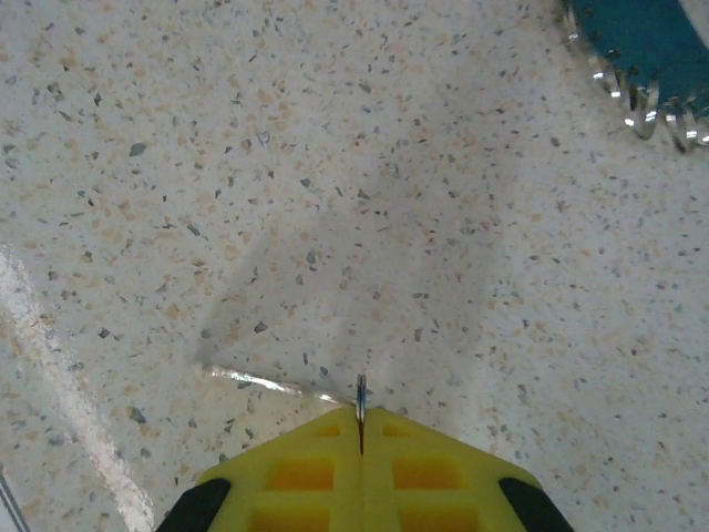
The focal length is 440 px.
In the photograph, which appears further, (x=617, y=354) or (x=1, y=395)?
(x=617, y=354)

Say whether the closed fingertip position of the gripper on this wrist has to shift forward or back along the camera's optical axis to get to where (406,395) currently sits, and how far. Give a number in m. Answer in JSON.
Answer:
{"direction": "forward", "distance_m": 0.032}

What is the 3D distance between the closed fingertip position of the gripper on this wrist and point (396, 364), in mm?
35

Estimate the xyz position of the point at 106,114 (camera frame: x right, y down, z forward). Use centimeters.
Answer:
(-7.1, -4.5, 12.3)

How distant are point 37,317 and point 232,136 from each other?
0.071 metres

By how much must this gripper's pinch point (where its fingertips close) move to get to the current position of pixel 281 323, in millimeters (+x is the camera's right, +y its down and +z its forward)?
(-22, -20, 28)

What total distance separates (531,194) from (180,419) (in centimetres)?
12.8

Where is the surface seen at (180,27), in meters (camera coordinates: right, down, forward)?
(-0.054, -0.075, 0.133)

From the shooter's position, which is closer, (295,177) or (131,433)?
(131,433)

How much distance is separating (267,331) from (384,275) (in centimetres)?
3.8

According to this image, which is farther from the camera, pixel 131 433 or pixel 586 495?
pixel 586 495

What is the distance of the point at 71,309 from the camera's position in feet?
0.365

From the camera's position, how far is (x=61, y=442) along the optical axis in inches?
4.13

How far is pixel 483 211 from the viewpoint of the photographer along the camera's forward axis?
0.466 ft

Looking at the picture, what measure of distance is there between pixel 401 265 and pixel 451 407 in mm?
44

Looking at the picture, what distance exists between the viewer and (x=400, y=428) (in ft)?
0.264

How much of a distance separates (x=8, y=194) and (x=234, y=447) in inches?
3.52

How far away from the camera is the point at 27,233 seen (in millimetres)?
113

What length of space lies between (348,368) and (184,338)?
0.045 metres

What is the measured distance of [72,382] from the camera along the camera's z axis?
108 mm

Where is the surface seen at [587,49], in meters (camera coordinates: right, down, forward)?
(0.084, -0.081, 0.156)

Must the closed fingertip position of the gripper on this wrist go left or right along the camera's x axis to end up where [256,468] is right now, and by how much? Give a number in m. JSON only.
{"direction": "left", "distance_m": 0.017}

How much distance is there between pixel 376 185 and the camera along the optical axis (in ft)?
0.445

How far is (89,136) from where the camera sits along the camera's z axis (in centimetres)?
12.1

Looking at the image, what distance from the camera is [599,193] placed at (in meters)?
0.153
